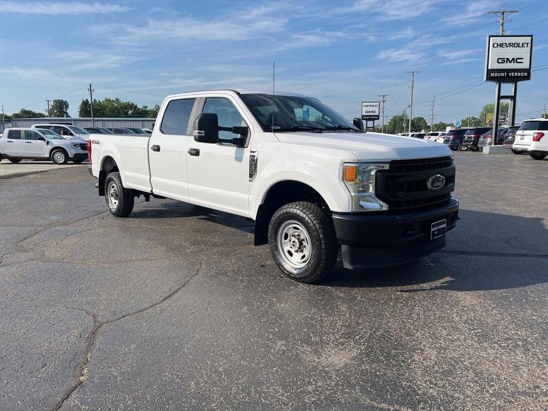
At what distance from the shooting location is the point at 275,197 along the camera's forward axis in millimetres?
4805

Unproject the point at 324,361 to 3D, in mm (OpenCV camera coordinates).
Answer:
(346, 1074, 2988)

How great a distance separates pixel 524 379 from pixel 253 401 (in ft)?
5.62

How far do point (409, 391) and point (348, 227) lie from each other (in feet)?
5.12

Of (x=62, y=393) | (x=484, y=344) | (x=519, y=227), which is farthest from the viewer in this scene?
(x=519, y=227)

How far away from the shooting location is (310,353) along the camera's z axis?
10.1 ft

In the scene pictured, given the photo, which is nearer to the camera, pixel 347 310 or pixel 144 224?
pixel 347 310

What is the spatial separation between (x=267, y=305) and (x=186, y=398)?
1.40 m

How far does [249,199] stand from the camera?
16.1 feet

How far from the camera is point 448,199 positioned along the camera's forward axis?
4641mm

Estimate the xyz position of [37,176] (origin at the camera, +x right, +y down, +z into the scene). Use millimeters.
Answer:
(-7990, -991, 14688)

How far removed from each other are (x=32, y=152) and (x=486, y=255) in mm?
21249

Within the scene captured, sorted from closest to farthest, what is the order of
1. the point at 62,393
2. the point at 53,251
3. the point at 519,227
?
the point at 62,393, the point at 53,251, the point at 519,227

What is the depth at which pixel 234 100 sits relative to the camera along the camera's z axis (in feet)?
17.1

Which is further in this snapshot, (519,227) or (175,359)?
(519,227)

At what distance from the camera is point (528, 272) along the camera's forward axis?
15.4 ft

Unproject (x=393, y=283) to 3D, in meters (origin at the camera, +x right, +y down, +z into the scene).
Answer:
(1.21, 0.79, 4.40)

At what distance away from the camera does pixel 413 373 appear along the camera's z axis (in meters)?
2.83

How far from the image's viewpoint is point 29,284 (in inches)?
175

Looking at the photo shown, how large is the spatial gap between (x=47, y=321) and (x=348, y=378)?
2.49 m

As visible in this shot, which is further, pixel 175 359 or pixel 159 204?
pixel 159 204

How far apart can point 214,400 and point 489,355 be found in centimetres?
193

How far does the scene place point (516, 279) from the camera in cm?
449
